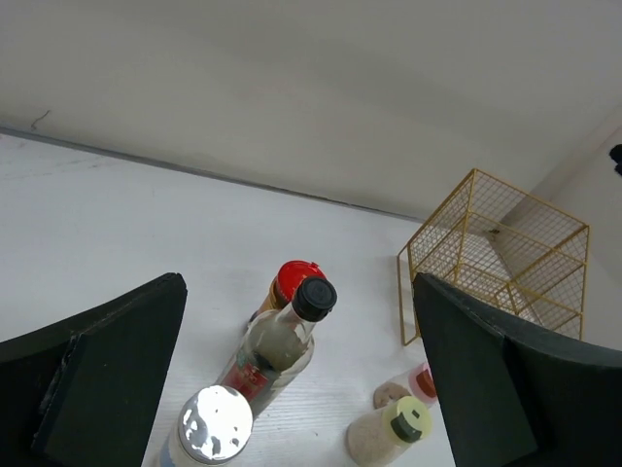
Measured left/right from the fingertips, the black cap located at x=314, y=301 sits 0.7 cm right.
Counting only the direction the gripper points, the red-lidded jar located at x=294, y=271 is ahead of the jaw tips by 17.4 cm.
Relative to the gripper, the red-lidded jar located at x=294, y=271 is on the left.
